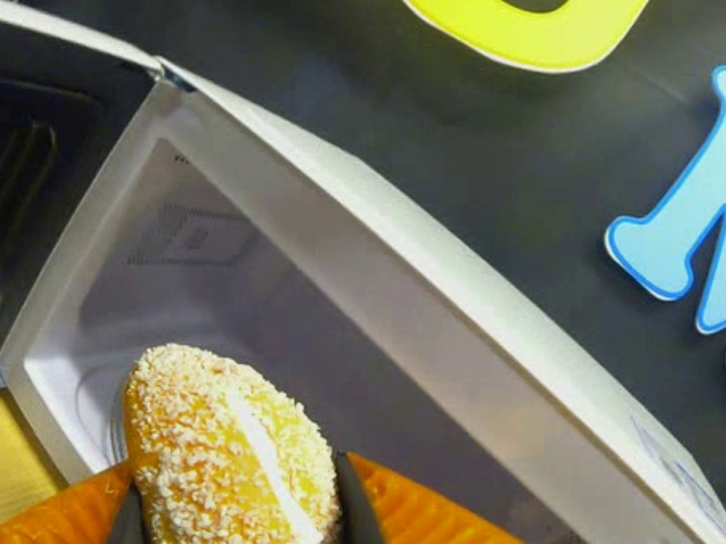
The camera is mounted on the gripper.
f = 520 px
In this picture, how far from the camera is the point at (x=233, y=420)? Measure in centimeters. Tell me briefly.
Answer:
Measured from the camera, the point at (x=233, y=420) is 11.6 cm away.
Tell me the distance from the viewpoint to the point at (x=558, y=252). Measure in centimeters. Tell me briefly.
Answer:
The range from the camera to the point at (x=558, y=252) is 50.8 cm.
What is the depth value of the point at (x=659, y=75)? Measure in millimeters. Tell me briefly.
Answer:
Relative to the camera, the point at (x=659, y=75) sits at a depth of 466 mm.
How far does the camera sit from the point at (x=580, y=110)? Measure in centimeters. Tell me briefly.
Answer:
The z-distance from the camera to the point at (x=580, y=110) is 49.2 cm.
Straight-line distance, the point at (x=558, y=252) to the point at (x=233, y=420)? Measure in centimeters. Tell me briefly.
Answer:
distance from the point at (x=558, y=252) to the point at (x=233, y=420) is roughly 46.1 cm
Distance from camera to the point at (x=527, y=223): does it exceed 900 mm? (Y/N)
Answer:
N
